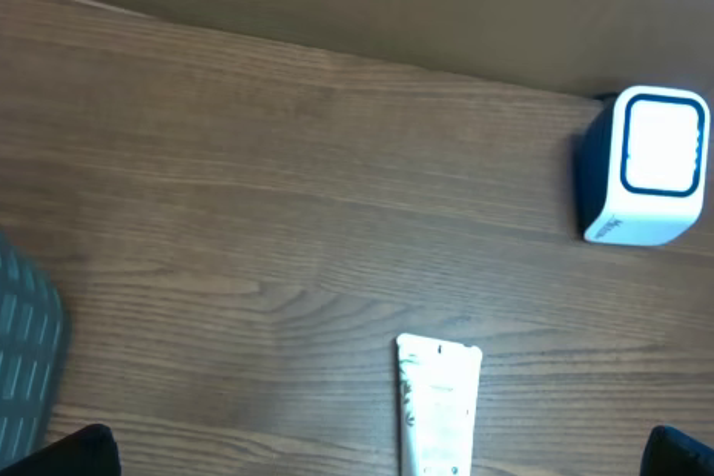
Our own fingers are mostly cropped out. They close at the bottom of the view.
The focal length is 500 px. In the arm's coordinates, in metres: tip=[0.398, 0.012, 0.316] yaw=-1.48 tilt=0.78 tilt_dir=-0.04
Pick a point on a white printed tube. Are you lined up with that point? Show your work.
White printed tube: pixel (439, 363)
Spot straight below the gripper: (320, 441)
Gap right in the picture ~ 0.098 m
Gap up in the picture ~ 0.064 m
Picture right, in the arm's axes = (cos(yaw), sin(yaw)) = (cos(-1.48), sin(-1.48)) = (0.091, -0.996)
Picture up, in the arm's axes = (-sin(yaw), cos(yaw)) = (0.996, 0.091)
Move = gap right * picture right + gap up * picture up = 0.098 * (0.091, -0.996) + 0.064 * (0.996, 0.091) = (0.073, -0.092) m
New position = tip + move = (0.398, 0.012) + (0.073, -0.092) = (0.471, -0.080) m
Length of the move = sqrt(0.073**2 + (-0.092)**2) = 0.117 m
Lined up (within 0.02 m)? 0.117 >= 0.02, so no
